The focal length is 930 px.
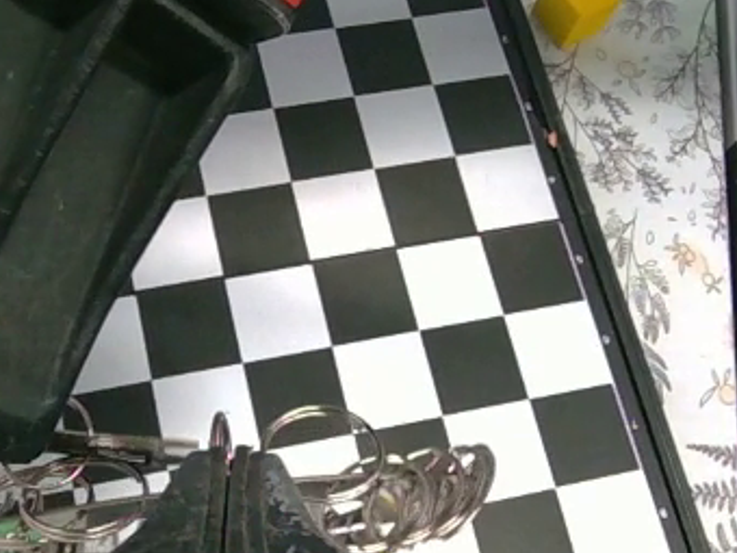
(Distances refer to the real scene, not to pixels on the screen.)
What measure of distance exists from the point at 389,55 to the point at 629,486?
20.7cm

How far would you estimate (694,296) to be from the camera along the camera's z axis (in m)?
0.42

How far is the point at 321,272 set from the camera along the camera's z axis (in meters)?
0.38

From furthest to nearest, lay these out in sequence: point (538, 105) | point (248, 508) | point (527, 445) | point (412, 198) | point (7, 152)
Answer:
point (538, 105) → point (412, 198) → point (527, 445) → point (7, 152) → point (248, 508)

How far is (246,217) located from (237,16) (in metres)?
0.23

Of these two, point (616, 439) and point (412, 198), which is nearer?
point (616, 439)

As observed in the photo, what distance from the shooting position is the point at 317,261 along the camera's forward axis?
0.38 meters

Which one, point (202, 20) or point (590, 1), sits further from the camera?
point (590, 1)

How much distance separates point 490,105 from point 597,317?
103 mm

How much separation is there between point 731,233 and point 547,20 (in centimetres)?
12.9

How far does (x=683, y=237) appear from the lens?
43.5cm

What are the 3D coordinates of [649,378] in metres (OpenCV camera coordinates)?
(0.110, 0.041, 0.382)

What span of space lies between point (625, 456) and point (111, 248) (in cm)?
26.7

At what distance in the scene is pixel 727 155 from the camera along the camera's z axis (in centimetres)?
45.9

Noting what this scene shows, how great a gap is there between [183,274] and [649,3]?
271 millimetres

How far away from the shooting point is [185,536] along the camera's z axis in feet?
0.32

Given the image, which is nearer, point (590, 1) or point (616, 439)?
point (616, 439)

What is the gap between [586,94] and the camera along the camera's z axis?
17.96 inches

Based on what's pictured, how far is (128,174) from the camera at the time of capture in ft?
0.52

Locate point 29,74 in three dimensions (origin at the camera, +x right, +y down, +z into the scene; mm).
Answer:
(-54, -32, 145)

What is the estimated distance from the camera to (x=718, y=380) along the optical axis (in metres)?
0.41

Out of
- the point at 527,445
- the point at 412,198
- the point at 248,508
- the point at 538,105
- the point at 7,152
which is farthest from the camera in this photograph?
the point at 538,105

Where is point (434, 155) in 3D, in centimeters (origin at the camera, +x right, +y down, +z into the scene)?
(2.6, -5.0, 40.6)
